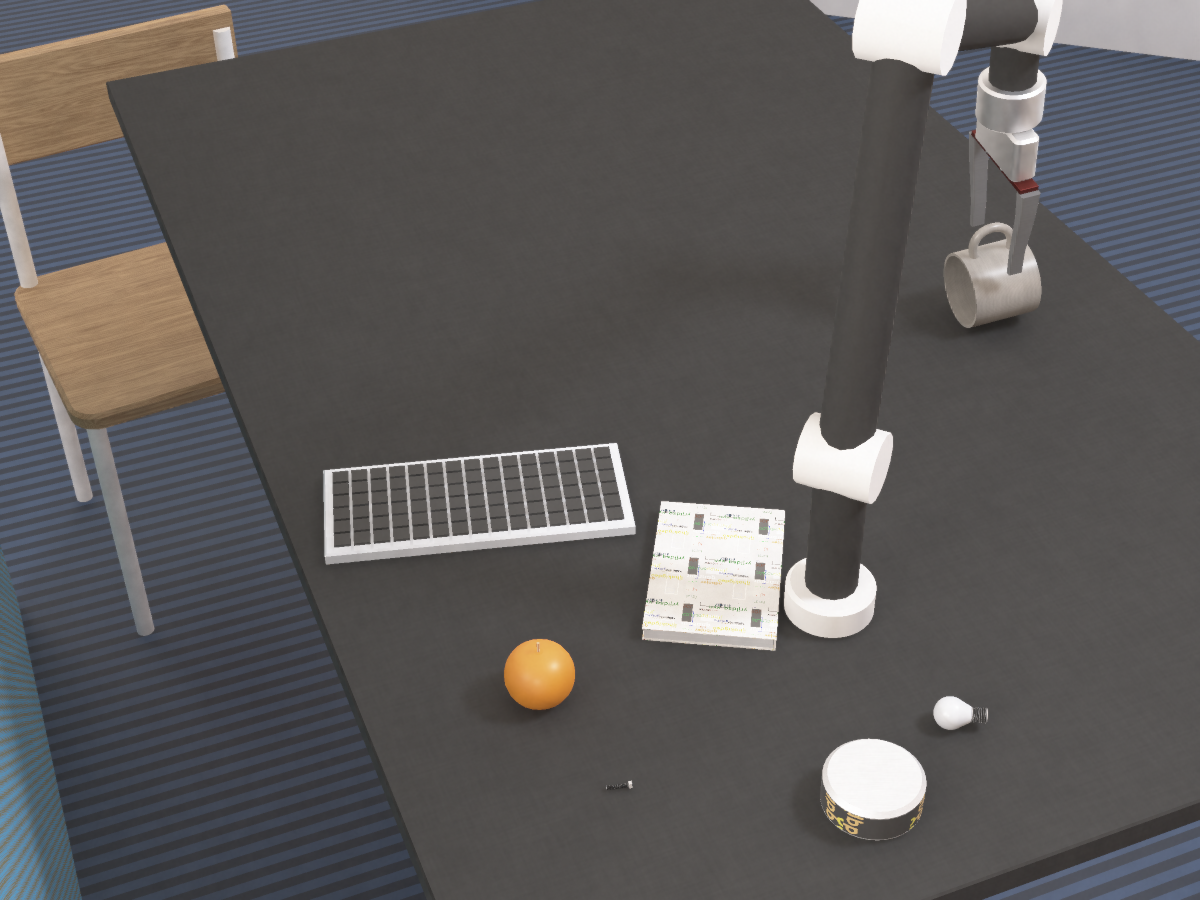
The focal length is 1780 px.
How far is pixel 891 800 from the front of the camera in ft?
4.72

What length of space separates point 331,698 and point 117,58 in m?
1.05

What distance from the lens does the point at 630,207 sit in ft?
7.25

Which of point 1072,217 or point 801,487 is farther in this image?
point 1072,217

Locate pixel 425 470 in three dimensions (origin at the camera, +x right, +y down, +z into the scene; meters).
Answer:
(-0.177, 0.021, 1.799)

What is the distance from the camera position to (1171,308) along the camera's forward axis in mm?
3601

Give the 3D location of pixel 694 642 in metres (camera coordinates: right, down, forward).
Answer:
(0.086, 0.176, 1.625)

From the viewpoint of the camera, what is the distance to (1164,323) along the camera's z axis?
2.00 m

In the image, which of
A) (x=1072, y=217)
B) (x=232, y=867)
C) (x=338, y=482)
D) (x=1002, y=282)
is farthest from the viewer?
(x=1072, y=217)

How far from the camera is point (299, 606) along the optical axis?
9.730 feet

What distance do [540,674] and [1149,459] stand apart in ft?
2.31

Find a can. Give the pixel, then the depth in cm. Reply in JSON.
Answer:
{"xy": [872, 789], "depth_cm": 144.6}

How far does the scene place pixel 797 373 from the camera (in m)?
1.94

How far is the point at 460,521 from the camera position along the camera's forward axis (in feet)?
5.70

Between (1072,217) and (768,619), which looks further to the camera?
(1072,217)

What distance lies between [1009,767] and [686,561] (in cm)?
36.0

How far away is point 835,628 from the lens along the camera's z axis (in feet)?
5.30

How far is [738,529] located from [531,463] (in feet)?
0.74

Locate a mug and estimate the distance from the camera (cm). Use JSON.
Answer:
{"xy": [989, 280], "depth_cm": 194.1}
